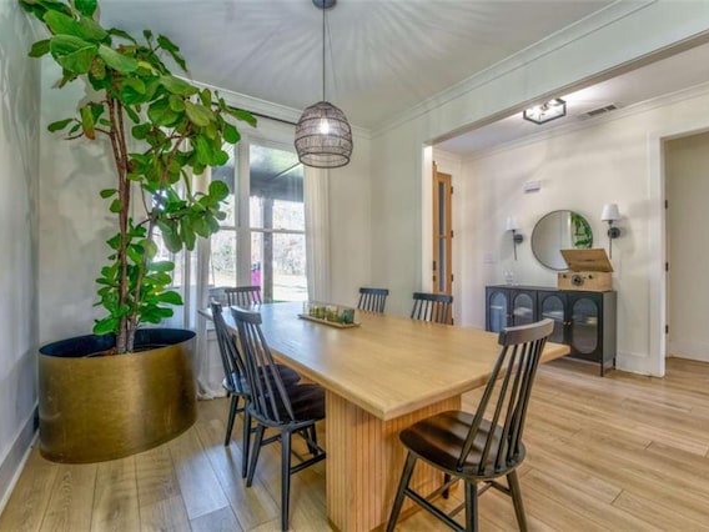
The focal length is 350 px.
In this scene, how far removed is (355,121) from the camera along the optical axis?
4.18m

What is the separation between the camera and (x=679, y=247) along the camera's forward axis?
157 inches

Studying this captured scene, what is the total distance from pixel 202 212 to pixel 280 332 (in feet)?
3.23

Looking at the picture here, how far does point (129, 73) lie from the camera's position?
5.79 ft

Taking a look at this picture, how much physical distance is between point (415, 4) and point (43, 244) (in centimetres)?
309

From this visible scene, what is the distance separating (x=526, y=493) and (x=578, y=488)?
291mm

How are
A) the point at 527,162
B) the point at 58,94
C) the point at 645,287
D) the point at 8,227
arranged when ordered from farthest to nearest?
the point at 527,162, the point at 645,287, the point at 58,94, the point at 8,227

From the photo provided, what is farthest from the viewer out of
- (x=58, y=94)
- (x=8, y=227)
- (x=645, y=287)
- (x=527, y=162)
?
(x=527, y=162)

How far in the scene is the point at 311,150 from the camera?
2450mm

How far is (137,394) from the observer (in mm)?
2224

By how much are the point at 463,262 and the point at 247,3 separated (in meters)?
4.25

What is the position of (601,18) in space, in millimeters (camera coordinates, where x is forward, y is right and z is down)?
(2225, 1617, -1621)

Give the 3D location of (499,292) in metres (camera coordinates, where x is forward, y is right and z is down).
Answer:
(4.36, 1.84, 0.34)

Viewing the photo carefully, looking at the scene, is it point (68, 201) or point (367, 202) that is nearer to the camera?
point (68, 201)

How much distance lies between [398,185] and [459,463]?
10.6ft

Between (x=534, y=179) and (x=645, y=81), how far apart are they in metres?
1.53

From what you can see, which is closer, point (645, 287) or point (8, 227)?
point (8, 227)

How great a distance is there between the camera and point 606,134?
12.6 feet

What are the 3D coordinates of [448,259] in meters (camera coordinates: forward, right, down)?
(5.06, 1.38, -0.10)

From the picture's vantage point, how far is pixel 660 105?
11.2 feet

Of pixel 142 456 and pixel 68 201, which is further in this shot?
pixel 68 201

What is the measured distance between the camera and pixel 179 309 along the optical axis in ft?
10.5

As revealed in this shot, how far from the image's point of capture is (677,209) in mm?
3993
